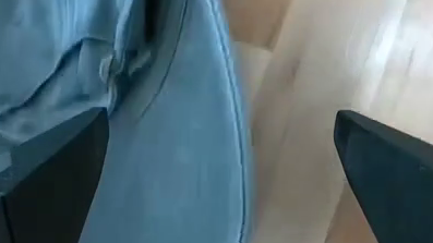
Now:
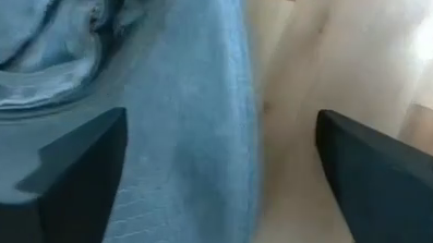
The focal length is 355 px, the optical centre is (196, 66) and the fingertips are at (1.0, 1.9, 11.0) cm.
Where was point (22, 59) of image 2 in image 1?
[42, 98]
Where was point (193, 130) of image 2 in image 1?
[197, 160]
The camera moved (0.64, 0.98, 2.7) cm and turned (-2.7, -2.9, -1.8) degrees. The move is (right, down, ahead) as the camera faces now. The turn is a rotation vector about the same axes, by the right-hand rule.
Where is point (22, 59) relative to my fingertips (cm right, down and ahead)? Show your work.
Match in image 1: (42, 98)
Lens distortion: small
Corrected for the turn = (42, 98) rotated by (2.7, 2.9, 1.8) degrees = (63, 76)
Shift in x = 63 - 22 = 41 px
Pixels from centre = 63 - 196 = -133 px
Depth = (focal length · move right - pixels from centre · move ahead) / shift = (355 · 0.64 - (-133) · 2.7) / 41 = (227.2 - (-359.1)) / 41 = 586.3 / 41 = 14.3 cm
Right of the camera = (x - centre x) · depth / focal length = (22 - 196) · 14.3 / 355 = -7.0 cm
Down from the camera = (y - centre y) · depth / focal length = (59 - 66) · 14.3 / 355 = -0.3 cm
From the fingertips = (right, down, depth) - fingertips = (-7.0, -0.3, 14.3) - (1.0, 1.9, 11.0) = (-8.0, -2.2, 3.3) cm
Is that point where the fingertips would close? no
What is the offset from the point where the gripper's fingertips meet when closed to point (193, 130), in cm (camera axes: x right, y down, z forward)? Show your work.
Match in image 1: (197, 160)
Lens distortion: small
Corrected for the turn = (197, 160) rotated by (2.7, 2.9, 1.8) degrees = (212, 143)
Shift in x = 212 - 193 = 19 px
Pixels from centre = 212 - 196 = 16 px
Depth = (focal length · move right - pixels from centre · move ahead) / shift = (355 · 0.64 - 16 · 2.7) / 19 = (227.2 - 43.2) / 19 = 184 / 19 = 9.7 cm
Right of the camera = (x - centre x) · depth / focal length = (193 - 196) · 9.7 / 355 = -0.1 cm
Down from the camera = (y - centre y) · depth / focal length = (130 - 66) · 9.7 / 355 = 1.7 cm
From the fingertips = (right, down, depth) - fingertips = (-0.1, 1.7, 9.7) - (1.0, 1.9, 11.0) = (-1.1, -0.2, -1.3) cm
Is that point where the fingertips would close? yes
